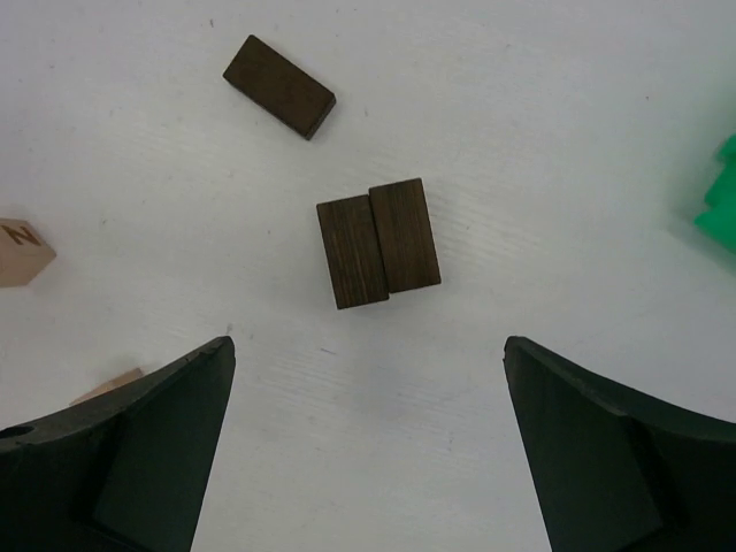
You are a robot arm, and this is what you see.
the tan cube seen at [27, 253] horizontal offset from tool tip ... 8 inches to the left
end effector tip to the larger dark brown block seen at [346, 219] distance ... 4 inches
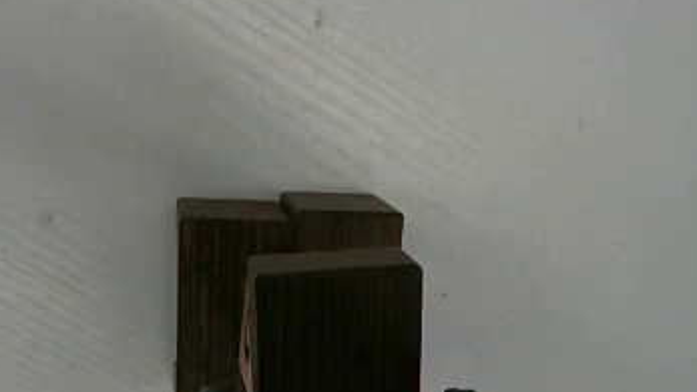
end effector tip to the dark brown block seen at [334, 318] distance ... 1 inch
